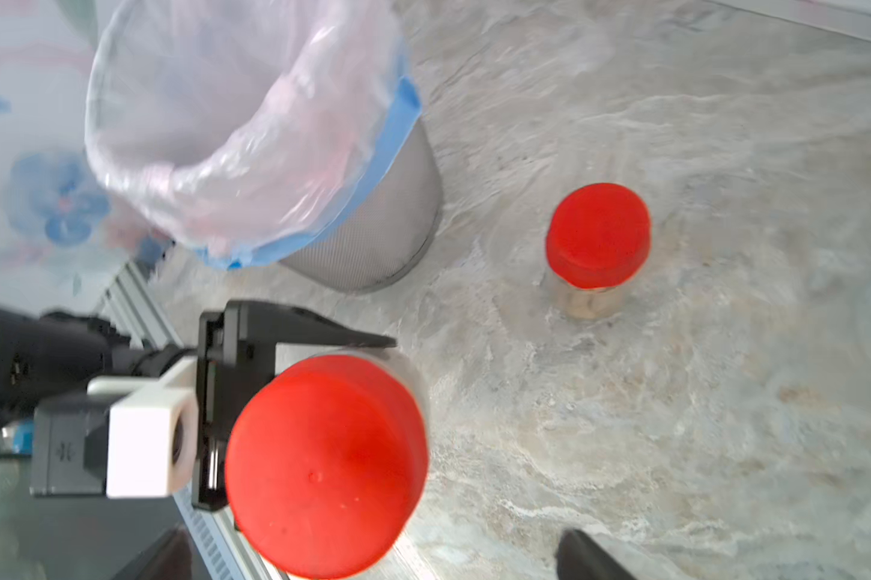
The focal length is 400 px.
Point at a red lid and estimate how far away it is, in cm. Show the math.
Pixel: (326, 463)
Edges: (243, 410), (407, 519)
Span in the image = sqrt((407 - 243)^2 + (519 - 410)^2) = 197 px
Real span ≈ 6.0 cm
Distance = focal length * real span / span in the image = 400 * 6.0 / 197 = 12.2 cm
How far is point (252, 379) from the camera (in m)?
0.217
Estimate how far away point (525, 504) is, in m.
0.384
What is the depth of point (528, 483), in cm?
38.7
